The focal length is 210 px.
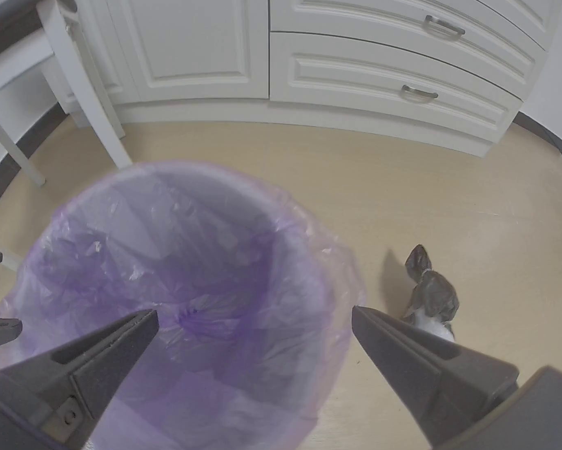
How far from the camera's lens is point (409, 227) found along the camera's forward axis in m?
0.438

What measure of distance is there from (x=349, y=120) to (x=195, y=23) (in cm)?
48.0

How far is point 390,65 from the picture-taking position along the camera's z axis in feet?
1.327

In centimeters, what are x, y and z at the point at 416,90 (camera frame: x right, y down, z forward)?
(36.0, -32.8, 43.9)

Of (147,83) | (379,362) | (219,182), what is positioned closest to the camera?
(379,362)

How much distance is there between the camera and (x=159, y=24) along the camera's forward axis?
316 millimetres

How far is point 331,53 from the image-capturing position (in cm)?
39.8

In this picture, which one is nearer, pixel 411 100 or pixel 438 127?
pixel 411 100

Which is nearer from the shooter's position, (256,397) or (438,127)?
(256,397)

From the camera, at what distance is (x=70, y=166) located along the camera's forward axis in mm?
464

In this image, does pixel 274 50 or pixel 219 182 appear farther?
pixel 274 50

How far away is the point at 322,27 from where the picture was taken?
13.59 inches

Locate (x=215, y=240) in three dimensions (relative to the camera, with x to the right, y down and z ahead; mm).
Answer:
(-60, 15, 189)

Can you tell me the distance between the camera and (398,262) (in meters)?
0.394

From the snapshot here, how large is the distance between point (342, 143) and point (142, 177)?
0.538m

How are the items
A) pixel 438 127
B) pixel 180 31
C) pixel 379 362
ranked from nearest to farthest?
1. pixel 379 362
2. pixel 180 31
3. pixel 438 127

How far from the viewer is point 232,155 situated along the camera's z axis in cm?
51.4

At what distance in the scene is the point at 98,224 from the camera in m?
0.145

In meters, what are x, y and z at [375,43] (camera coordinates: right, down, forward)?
(0.230, -0.398, 0.365)

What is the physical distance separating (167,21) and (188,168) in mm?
478

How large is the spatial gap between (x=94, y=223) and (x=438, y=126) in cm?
81.8

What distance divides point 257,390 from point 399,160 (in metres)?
0.625

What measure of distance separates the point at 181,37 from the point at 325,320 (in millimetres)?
609
